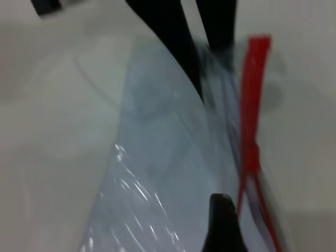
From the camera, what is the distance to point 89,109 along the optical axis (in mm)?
357

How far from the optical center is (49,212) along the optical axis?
1.092 feet

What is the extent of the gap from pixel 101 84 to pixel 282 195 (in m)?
0.222

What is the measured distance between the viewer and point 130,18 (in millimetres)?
379

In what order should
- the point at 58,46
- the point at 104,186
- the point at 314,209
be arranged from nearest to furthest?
the point at 314,209
the point at 104,186
the point at 58,46

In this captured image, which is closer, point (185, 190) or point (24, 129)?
point (185, 190)

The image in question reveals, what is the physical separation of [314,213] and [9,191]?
30.7 centimetres

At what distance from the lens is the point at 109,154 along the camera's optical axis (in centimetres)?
33.6

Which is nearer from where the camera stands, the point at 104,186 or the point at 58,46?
the point at 104,186

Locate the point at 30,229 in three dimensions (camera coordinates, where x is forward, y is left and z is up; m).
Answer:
(0.332, 0.138, -0.104)

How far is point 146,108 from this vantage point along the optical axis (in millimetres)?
340

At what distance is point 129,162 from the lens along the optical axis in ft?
1.072

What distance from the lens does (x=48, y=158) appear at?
0.351 metres

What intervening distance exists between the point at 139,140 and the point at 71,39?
15.9 cm

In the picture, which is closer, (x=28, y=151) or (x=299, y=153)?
(x=299, y=153)

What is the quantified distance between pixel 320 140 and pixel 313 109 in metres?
0.030

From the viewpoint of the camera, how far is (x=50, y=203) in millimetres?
336

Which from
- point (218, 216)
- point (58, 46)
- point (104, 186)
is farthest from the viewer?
point (58, 46)

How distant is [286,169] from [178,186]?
10.1 centimetres

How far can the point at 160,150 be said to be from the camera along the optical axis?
32.2 centimetres

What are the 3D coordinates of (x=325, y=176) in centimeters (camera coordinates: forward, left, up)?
(28.7, -14.2, -4.3)

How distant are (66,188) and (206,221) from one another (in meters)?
0.149

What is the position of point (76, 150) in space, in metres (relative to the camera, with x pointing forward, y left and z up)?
(0.347, 0.096, -0.023)
